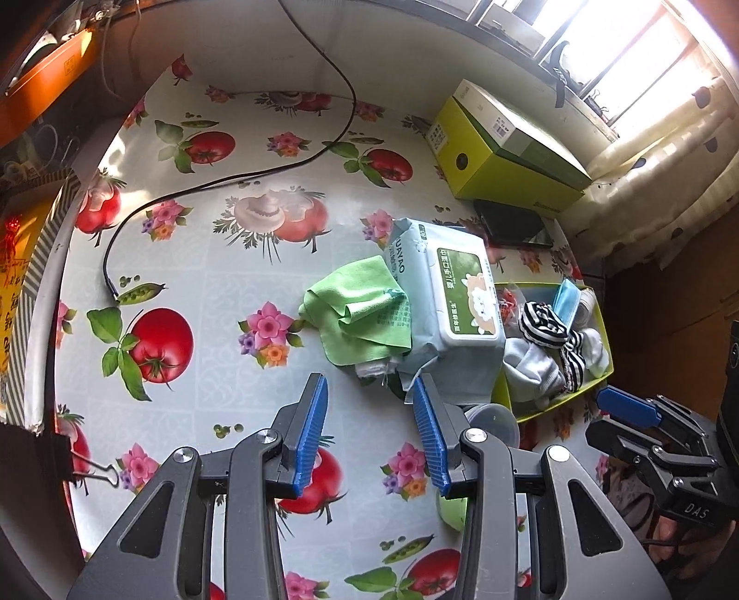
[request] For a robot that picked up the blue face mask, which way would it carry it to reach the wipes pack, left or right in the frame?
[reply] left
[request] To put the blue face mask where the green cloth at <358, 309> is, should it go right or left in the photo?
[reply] left
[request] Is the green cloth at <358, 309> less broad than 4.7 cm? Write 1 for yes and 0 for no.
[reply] 0
